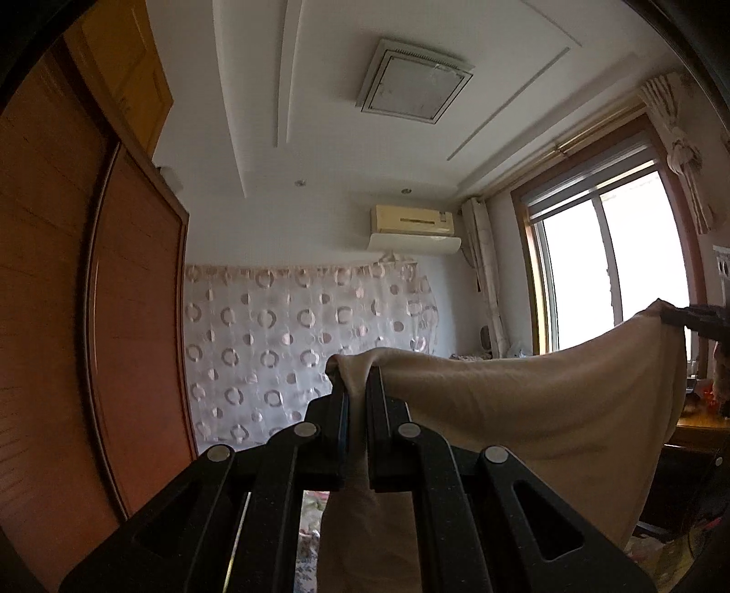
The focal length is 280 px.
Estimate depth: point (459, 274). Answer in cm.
254.2 cm.
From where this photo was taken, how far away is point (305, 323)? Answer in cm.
214.4 cm.
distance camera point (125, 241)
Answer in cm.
62.0 cm.
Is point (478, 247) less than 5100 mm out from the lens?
Yep.
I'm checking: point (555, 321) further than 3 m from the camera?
Nope.
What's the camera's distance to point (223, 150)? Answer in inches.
59.5 in.
